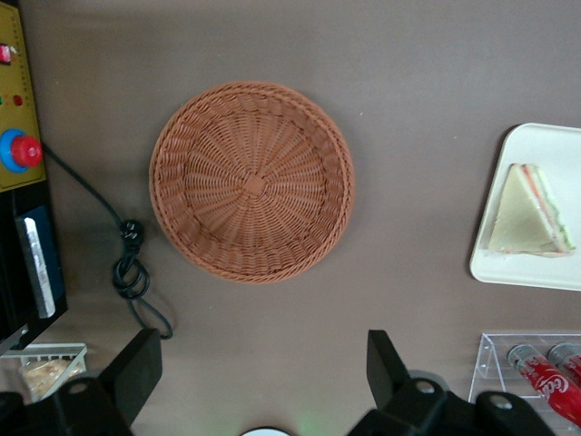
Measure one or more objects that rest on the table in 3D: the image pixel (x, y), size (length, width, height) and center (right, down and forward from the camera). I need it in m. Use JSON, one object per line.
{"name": "brown wicker basket", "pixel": [250, 181], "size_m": [0.281, 0.281, 0.057], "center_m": [-0.058, -0.047, 0.527]}

